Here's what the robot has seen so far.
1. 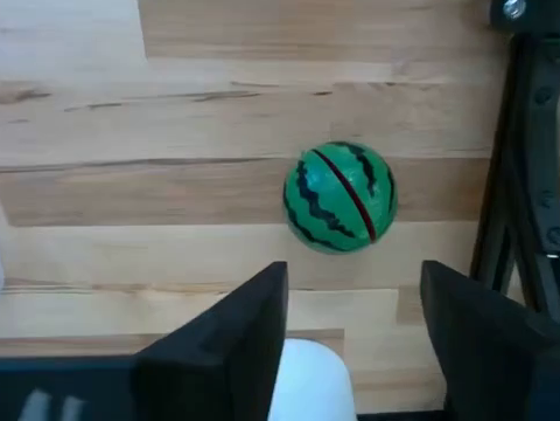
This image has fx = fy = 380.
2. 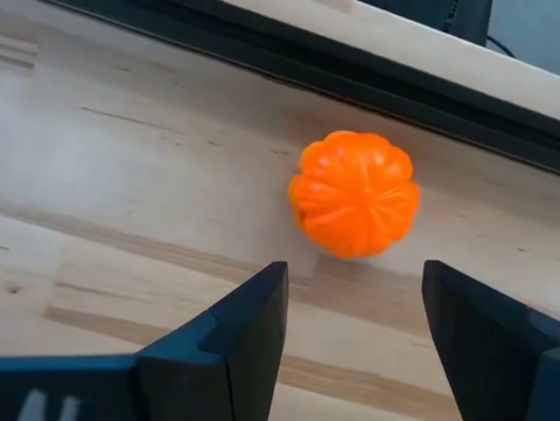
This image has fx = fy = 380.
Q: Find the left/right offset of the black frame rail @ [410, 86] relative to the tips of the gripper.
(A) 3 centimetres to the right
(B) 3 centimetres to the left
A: A
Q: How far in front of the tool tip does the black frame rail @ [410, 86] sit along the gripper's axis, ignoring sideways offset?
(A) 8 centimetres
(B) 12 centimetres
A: A
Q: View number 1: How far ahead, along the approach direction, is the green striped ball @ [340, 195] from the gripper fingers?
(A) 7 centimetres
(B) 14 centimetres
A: A
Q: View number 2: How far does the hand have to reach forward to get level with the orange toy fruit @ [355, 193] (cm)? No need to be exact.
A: 4 centimetres.
